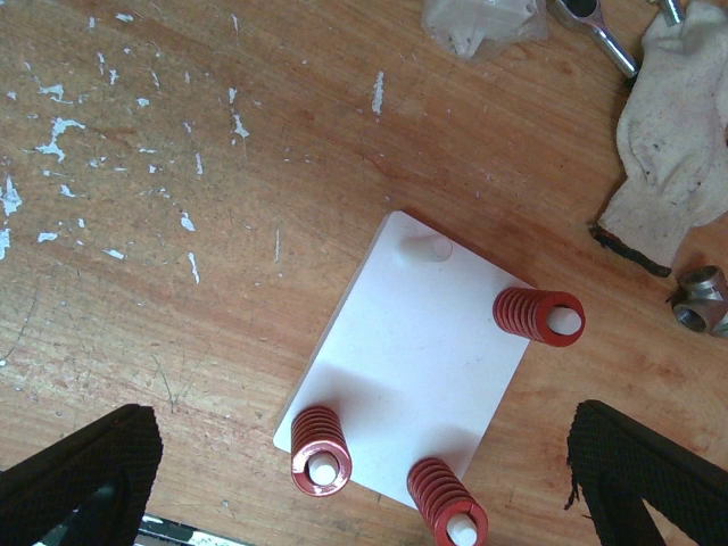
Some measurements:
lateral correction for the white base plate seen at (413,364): Right 2.9 cm
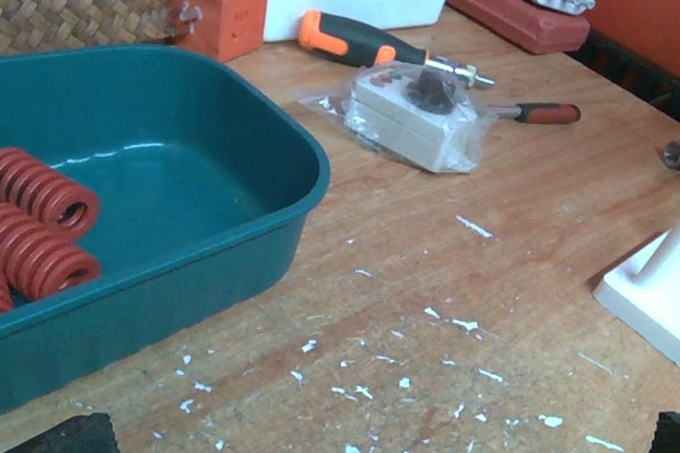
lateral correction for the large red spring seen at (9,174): Left 18.0 cm
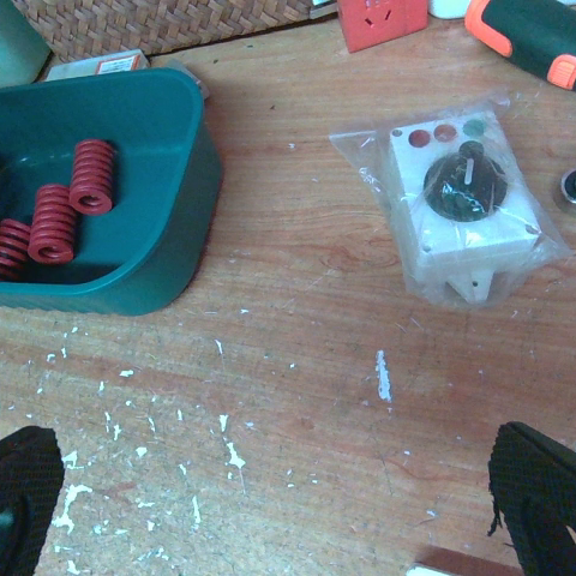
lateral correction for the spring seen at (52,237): Left 15.6 cm
